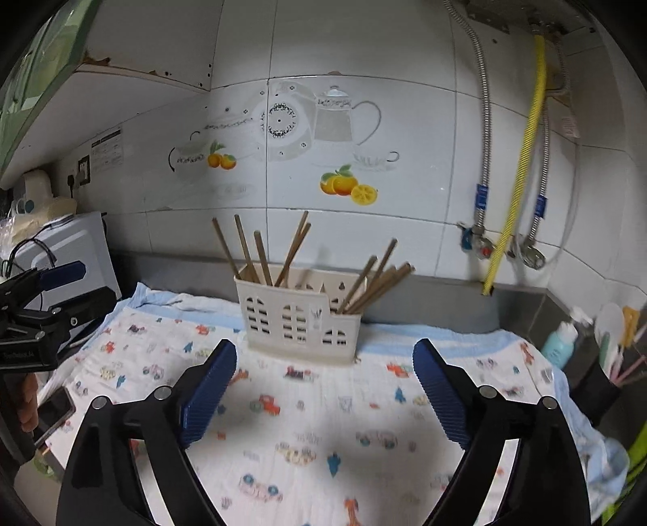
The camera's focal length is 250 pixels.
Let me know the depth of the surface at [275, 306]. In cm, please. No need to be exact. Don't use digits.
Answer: Thirty-six centimetres.
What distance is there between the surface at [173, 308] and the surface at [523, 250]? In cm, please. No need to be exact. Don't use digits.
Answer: Seventy-seven centimetres.
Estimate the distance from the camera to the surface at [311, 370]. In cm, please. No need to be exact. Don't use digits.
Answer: Thirty-nine centimetres.
